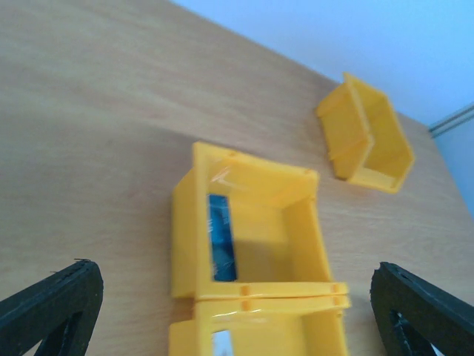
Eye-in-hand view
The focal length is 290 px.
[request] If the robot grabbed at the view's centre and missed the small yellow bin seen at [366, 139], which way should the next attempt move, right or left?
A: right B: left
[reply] A
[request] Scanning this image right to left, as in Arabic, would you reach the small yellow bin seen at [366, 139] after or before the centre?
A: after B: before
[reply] B
